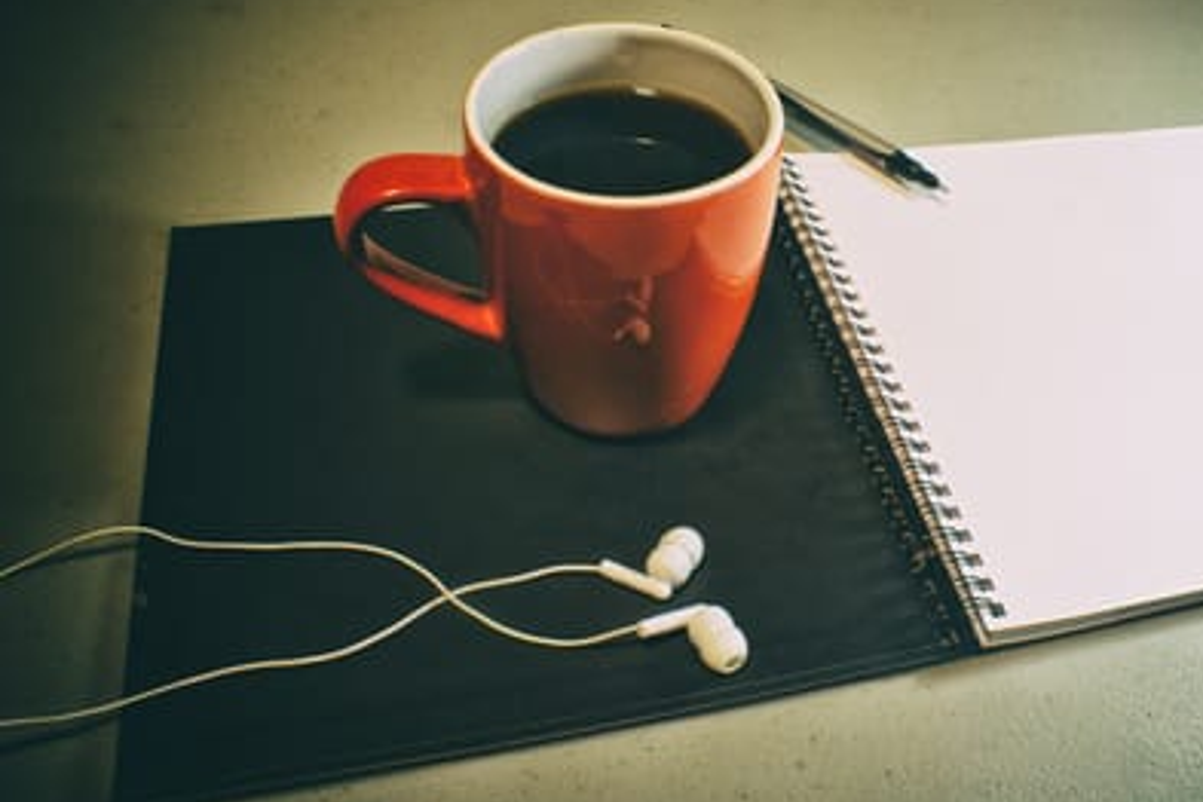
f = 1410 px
Of the red coffee mug and the spiral notebook at (800, 472), the one farther from the camera is the spiral notebook.
The red coffee mug is roughly 11 cm across.
Edge to edge, the silver pen spans 1 cm.
